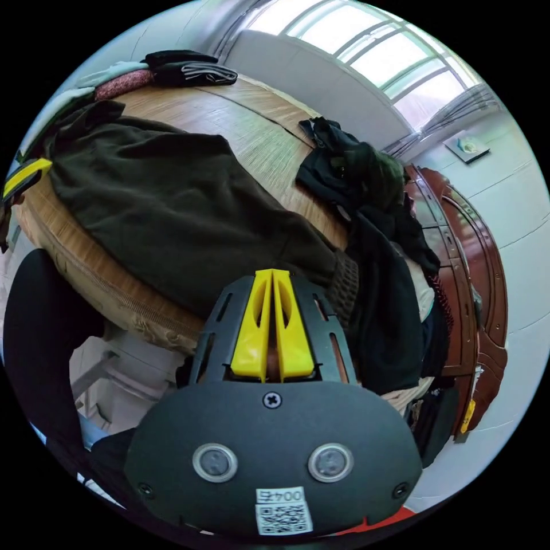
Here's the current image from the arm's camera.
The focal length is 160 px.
Point 192,180 is how far from the camera? No need to be exact. Write numbers in words. -> Twenty-two centimetres.
Compute the depth of point 291,231 in camera coordinates. No need to be exact. Write numbers in words. -> Twenty-six centimetres.
does point 398,262 sit closer to the lens than point 185,250 does -> Nope.
Find the depth of point 183,403. No need to be exact. Write numbers in words. -> Four centimetres.
